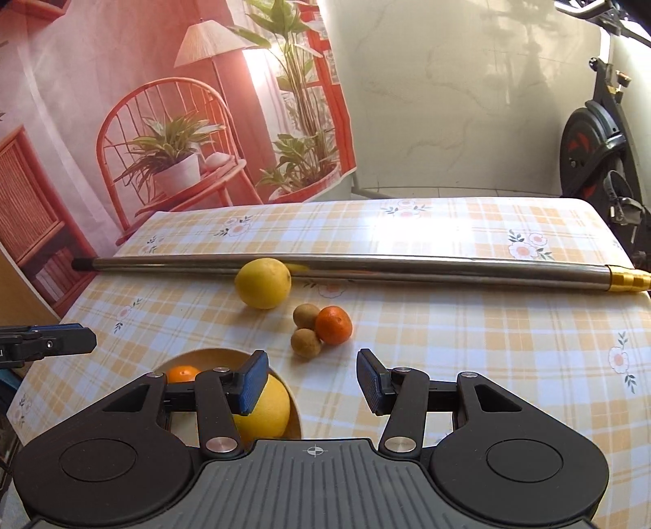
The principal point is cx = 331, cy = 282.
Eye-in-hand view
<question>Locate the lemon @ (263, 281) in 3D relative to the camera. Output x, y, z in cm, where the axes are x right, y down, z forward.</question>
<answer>(-5.0, -0.3, 30.9)</answer>
